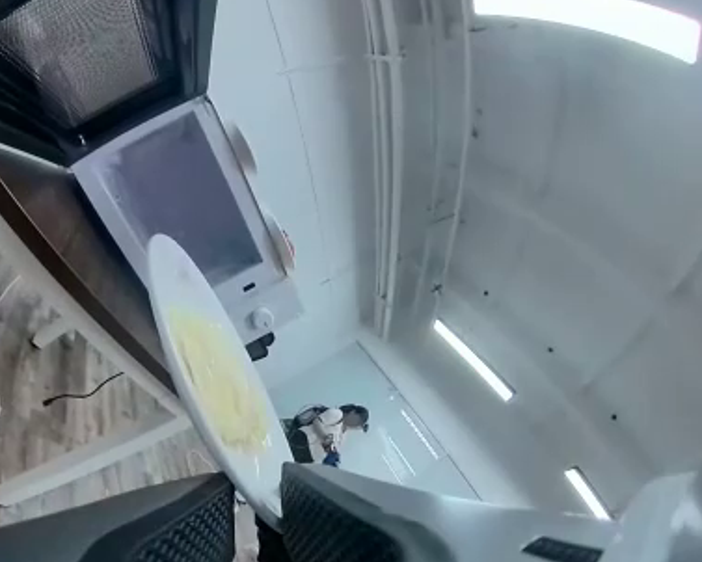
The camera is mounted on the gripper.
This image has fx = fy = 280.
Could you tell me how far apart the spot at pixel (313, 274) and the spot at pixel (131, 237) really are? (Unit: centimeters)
About 322.3 centimeters.

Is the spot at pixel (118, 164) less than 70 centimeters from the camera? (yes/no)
Yes.

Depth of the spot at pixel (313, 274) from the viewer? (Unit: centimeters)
About 356.6 centimeters.

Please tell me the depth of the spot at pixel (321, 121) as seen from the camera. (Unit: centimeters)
About 255.0 centimeters.

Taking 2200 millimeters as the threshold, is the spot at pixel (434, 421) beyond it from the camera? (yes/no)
Yes.

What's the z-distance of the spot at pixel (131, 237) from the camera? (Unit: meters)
About 0.346 meters.

